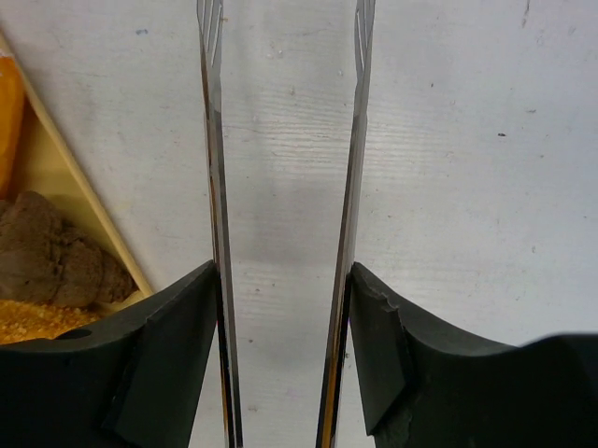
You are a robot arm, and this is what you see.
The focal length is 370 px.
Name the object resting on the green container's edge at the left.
The container is yellowish-tan, not green, and nothing is clearly resting on its edge.

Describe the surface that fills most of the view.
It is a plain, pale grey surface with a few small dark specks and marks.

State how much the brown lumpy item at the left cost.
I can't tell what the brown lumpy item cost from a photo.

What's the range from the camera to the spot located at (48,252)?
17.6 cm

